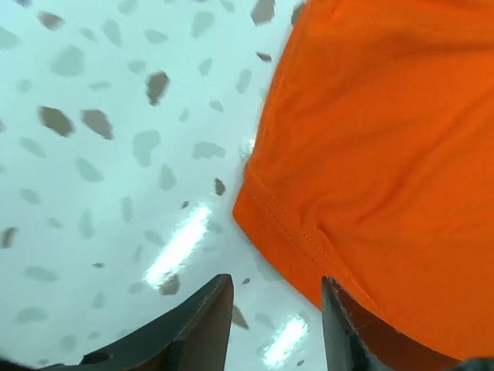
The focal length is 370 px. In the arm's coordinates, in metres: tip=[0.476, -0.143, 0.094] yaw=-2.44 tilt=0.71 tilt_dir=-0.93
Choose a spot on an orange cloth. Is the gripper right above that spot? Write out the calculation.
Orange cloth: at (419, 171)
Where the gripper would land: (274, 243)
Gap right in the picture ≈ 0.092 m
Gap up in the picture ≈ 0.045 m
Picture right, in the arm's axes = (cos(yaw), sin(yaw)) = (cos(-2.44), sin(-2.44)) = (-0.764, -0.645)
Picture up, in the arm's axes = (-sin(yaw), cos(yaw)) = (0.645, -0.764)
Move = gap right * picture right + gap up * picture up = 0.092 * (-0.764, -0.645) + 0.045 * (0.645, -0.764) = (-0.041, -0.094) m
Target = tip + move = (0.476, -0.143) + (-0.041, -0.094) = (0.435, -0.237) m
Distance to move = sqrt((-0.041)^2 + (-0.094)^2) = 0.103 m
Lined up (within 0.02 m)? 0.103 >= 0.02, so no
